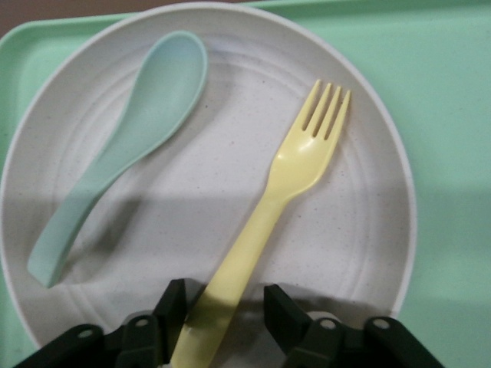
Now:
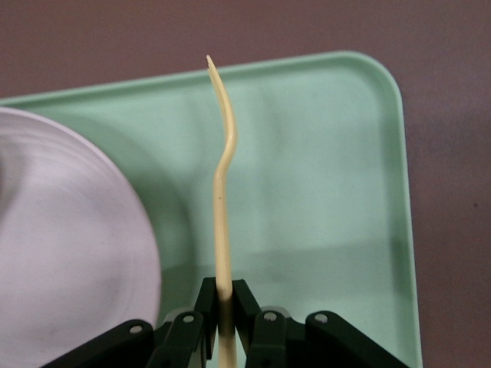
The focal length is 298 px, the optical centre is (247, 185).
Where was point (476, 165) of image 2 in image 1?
out of view
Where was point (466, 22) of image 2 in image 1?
out of view
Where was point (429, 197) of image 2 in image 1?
out of view
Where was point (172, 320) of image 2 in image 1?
on the gripper
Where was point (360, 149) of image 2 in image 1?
out of view
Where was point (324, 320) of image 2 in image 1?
on the gripper
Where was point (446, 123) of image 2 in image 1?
out of view
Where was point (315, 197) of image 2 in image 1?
out of view
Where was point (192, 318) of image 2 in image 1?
on the gripper
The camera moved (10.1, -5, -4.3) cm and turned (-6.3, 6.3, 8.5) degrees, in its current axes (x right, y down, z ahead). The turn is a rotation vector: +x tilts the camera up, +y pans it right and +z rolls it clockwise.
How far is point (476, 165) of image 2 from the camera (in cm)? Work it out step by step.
In image 1: out of view, so can't triangulate
Depth by eye ≈ 18.6 cm
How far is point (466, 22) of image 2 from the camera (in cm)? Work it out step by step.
In image 1: out of view, so can't triangulate
Depth by eye ≈ 18.0 cm
